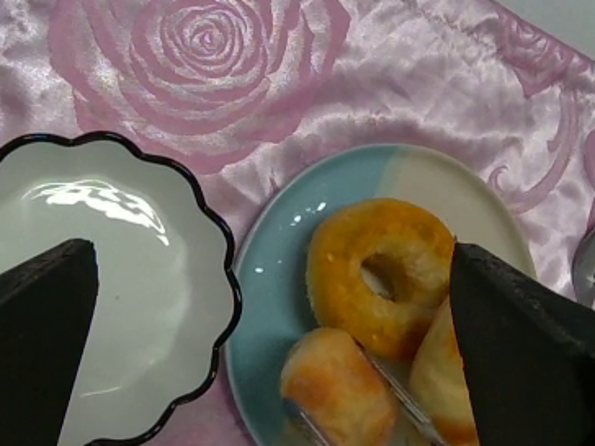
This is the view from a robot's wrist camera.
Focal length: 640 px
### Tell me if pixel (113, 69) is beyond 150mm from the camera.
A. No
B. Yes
B

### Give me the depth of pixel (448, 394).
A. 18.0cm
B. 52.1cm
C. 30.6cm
C

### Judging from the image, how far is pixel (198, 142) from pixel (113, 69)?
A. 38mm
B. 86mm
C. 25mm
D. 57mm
D

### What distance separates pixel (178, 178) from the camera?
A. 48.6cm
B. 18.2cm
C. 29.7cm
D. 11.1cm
C

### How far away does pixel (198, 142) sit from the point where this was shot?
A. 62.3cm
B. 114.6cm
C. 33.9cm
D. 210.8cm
C

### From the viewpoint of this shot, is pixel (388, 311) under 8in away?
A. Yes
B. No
B

